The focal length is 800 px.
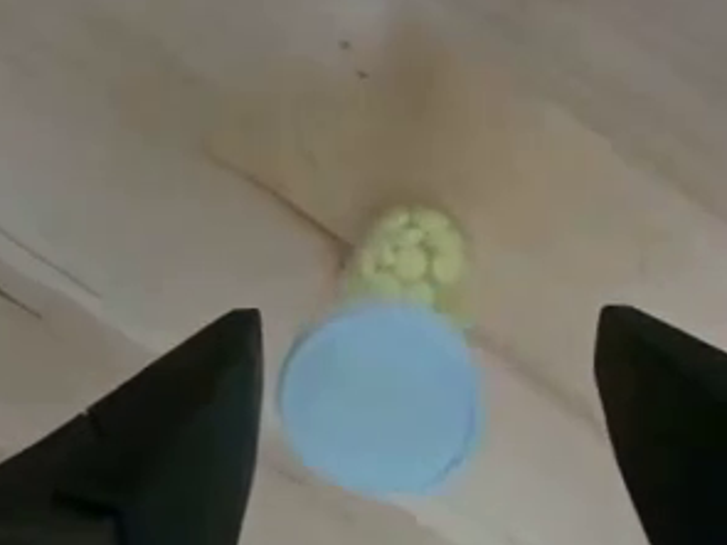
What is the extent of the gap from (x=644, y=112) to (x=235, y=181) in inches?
3.16

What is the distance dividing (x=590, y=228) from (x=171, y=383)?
100 mm

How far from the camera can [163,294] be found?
17.4 centimetres

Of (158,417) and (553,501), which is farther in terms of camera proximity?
(553,501)

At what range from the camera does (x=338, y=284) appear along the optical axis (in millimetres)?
167

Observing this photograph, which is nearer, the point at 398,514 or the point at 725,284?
the point at 725,284

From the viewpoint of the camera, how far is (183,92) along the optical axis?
157 mm

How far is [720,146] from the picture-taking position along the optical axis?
147 millimetres

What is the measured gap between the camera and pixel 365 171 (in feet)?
0.52

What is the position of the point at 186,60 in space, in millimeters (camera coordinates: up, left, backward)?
(41, 35, -154)

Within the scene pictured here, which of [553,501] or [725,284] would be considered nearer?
[725,284]

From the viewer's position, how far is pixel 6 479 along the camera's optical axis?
6.3cm

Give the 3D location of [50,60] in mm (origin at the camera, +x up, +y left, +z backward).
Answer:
(42, 63, -158)

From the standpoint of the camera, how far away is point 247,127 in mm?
157

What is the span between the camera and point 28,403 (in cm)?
18.9

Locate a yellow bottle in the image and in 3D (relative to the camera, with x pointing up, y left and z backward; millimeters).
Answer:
[390,368], at (-12, -4, -105)

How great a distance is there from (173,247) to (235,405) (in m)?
0.09
